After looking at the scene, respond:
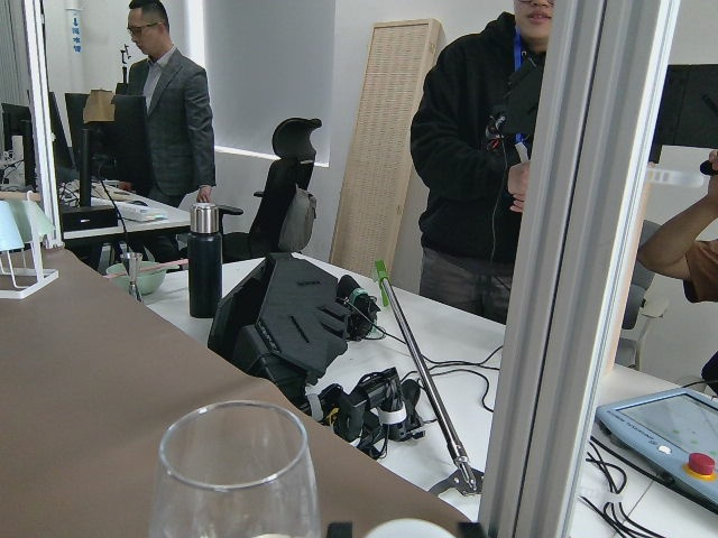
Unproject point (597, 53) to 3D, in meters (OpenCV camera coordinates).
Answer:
(0.137, -0.124, 0.299)

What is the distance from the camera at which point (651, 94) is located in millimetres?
294

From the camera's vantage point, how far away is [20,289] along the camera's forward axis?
0.913 m

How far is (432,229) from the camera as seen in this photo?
1374 mm

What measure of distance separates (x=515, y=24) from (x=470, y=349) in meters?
0.741

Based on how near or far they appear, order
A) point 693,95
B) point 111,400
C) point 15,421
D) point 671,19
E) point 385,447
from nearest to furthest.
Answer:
point 671,19
point 15,421
point 111,400
point 385,447
point 693,95

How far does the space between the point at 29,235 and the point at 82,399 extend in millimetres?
478

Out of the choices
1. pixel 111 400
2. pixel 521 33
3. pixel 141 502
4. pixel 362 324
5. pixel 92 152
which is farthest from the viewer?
pixel 92 152

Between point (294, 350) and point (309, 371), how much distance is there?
0.133 ft

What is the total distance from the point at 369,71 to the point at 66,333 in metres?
2.357

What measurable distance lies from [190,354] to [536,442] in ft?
1.703

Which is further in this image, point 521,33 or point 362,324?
point 521,33

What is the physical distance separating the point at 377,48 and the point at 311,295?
2218mm

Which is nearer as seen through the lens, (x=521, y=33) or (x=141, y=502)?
(x=141, y=502)

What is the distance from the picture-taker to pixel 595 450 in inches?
29.08

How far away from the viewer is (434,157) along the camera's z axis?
121.7 centimetres

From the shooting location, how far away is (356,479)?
0.504 metres

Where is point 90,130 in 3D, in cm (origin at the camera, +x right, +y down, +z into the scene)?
(-100.0, -50.7, 191.7)

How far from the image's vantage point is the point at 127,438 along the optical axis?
0.541m

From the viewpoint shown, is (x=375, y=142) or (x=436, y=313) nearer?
(x=436, y=313)

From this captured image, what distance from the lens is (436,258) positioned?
140.4 centimetres

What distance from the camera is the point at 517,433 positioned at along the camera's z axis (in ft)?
1.225

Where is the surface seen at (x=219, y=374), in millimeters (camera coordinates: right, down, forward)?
(-186, 142, 682)
